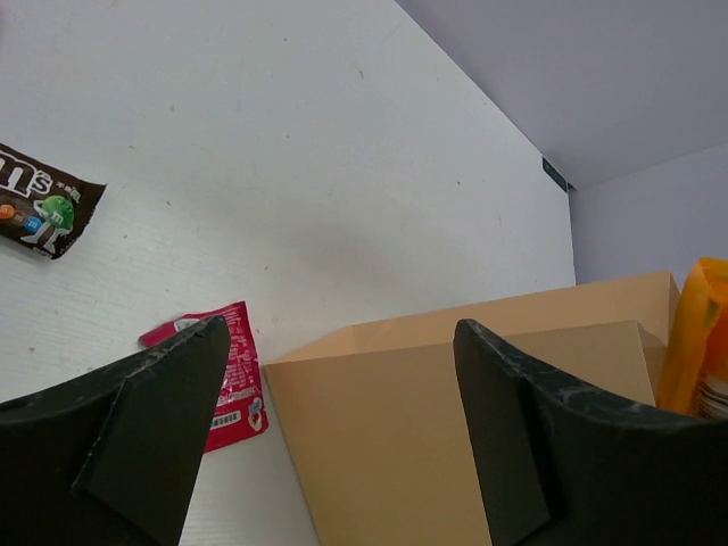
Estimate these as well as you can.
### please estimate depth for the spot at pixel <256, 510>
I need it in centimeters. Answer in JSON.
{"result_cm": 34}

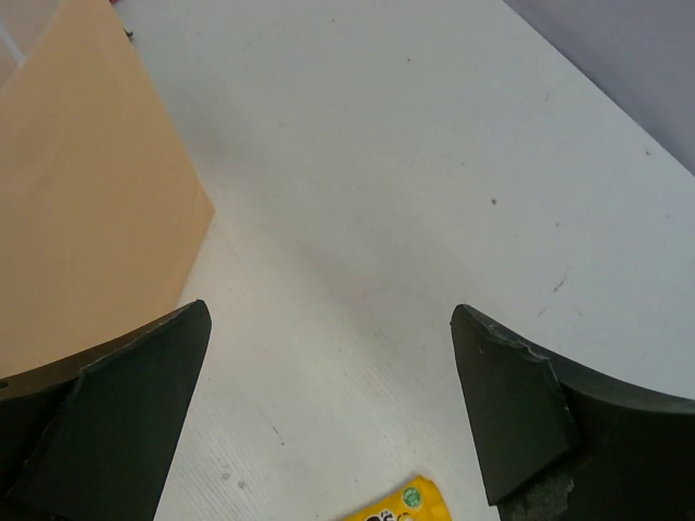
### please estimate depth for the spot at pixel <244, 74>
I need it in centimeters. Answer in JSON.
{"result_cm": 50}

